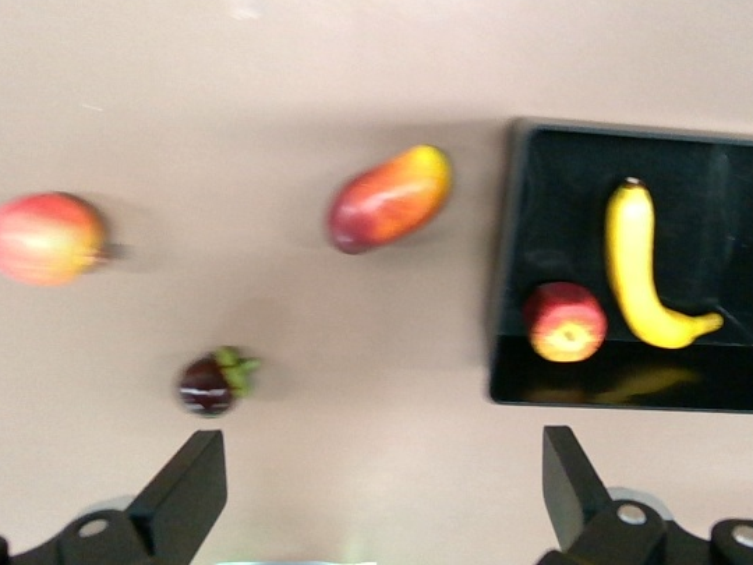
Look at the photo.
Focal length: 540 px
To reach the banana at column 665, row 328, the green calyx at column 236, row 368 would have to move horizontally in the image, toward the right.
The photo shows the apple at column 564, row 314, relative to the green calyx at column 236, row 368, on the right.
Carrying the red-and-yellow mango-like fruit at column 393, row 198 to the apple at column 564, row 314 means a horizontal move to the right in the frame.
Along the image's vertical axis, the apple at column 564, row 314 is displaced from the red-and-yellow mango-like fruit at column 393, row 198 in this direction: down.
